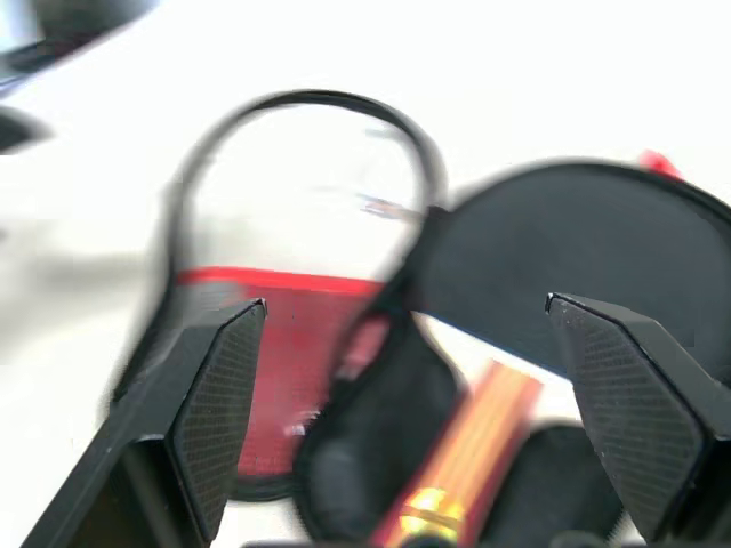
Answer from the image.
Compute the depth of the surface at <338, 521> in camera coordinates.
Roughly 18.6 cm
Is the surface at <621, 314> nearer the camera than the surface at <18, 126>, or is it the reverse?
The surface at <621, 314>
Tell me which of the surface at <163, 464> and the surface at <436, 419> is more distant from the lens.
The surface at <436, 419>
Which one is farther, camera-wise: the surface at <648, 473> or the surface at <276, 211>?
The surface at <276, 211>
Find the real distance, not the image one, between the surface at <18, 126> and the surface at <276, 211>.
Roughly 15.4 cm
